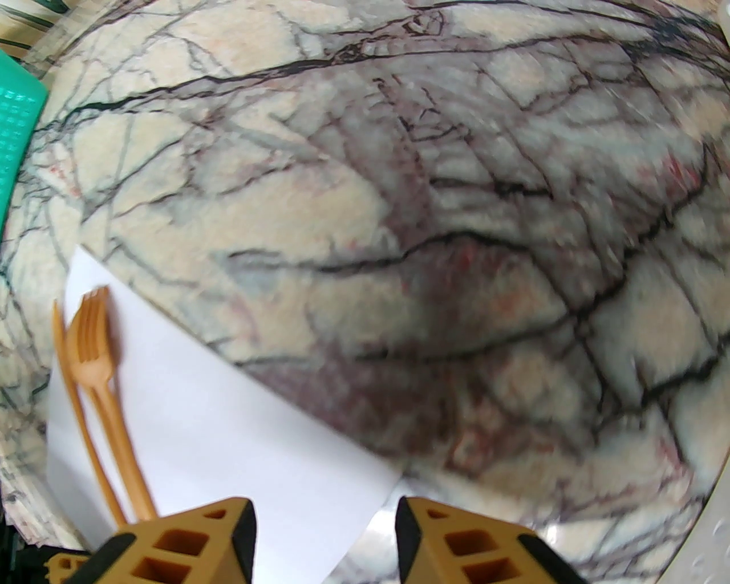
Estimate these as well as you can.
[request] Guess how far the point at (193,274) is from the lens. [m]
[reply] 0.143 meters
[request] which of the point at (253,117) and the point at (580,366) does the camera see from farther away
[reply] The point at (253,117)
[request] am i right that the point at (322,503) is further from camera than the point at (651,328)
Answer yes or no.
[reply] Yes
[request] how far away is the point at (193,274) from the point at (253,117)
[m]
[reply] 0.066 meters
[request] Straight-line distance, the point at (322,503) to the point at (382,357)? [m]
[reply] 0.058 meters
